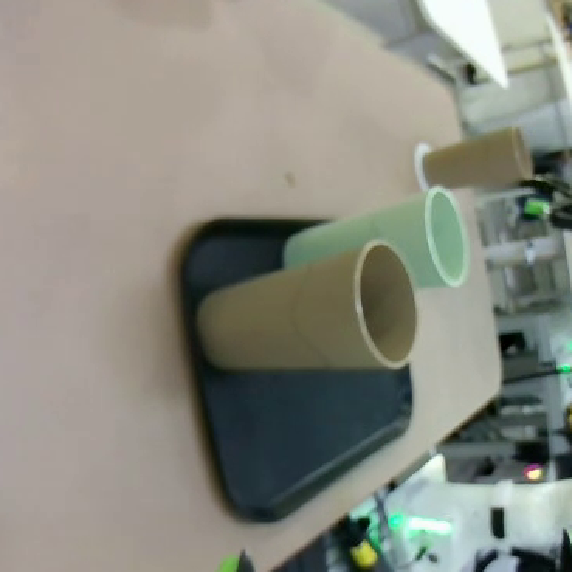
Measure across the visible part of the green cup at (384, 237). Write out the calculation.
Actual span: about 16.6 cm
Edges: (292, 237), (467, 237)
Span in pixels = 467 - 292 = 175 px
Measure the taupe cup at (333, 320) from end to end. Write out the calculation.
Actual span: about 16.7 cm
Edges: (209, 359), (415, 295)
Span in pixels = sqrt((415 - 209)^2 + (359 - 295)^2) = 216 px
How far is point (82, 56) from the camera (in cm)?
34.6
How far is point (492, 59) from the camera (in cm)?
138.6
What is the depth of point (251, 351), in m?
0.41
